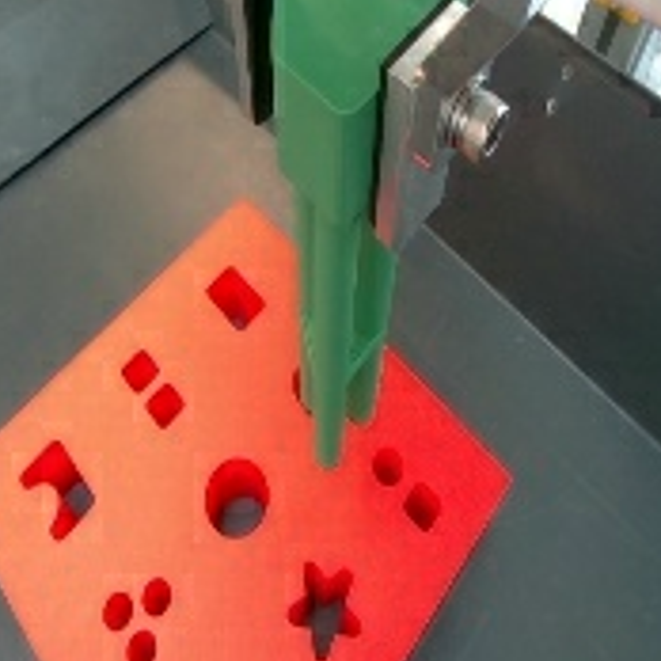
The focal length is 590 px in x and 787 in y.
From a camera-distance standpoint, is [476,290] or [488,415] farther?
[476,290]

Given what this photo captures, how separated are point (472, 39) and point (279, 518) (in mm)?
258

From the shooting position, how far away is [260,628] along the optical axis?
1.011 ft

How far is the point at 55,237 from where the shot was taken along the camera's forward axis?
454 millimetres

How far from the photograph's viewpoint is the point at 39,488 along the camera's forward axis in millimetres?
328

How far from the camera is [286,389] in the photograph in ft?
1.185

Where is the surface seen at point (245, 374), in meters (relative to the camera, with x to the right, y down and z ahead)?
(-0.052, 0.020, 0.364)

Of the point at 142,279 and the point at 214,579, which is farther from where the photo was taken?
the point at 142,279

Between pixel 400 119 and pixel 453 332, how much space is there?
1.105ft

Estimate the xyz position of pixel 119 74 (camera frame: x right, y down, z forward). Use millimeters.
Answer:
(-190, -173, 514)

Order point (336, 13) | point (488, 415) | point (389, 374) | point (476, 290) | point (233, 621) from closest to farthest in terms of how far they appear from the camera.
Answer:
point (336, 13) → point (233, 621) → point (389, 374) → point (488, 415) → point (476, 290)

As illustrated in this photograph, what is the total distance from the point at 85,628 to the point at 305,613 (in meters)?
0.115

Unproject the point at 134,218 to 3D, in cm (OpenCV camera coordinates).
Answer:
(-15.7, -6.8, 46.6)

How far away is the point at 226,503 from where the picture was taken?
0.366 metres

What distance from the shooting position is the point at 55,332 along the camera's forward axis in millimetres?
422

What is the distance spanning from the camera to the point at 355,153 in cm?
12.2

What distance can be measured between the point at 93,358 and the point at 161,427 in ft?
0.173

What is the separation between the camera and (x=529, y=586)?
37.5 cm

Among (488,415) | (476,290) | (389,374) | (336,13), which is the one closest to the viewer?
(336,13)

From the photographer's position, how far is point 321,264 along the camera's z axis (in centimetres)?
15.4

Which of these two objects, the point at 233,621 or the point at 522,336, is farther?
the point at 522,336

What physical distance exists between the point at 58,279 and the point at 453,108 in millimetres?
400

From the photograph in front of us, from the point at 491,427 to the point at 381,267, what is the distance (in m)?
0.259
